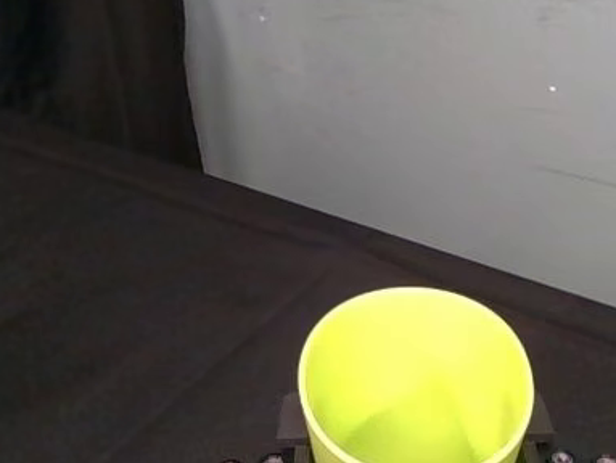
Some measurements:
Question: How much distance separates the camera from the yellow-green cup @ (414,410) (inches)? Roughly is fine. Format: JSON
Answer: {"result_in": 7}

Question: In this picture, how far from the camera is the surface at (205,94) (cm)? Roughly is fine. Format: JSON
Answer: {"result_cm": 98}

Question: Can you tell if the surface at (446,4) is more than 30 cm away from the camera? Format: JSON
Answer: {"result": true}

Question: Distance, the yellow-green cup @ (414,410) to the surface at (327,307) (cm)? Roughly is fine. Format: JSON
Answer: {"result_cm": 23}

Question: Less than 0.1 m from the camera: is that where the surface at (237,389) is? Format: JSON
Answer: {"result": false}

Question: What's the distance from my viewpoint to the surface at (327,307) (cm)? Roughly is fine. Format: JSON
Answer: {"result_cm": 41}

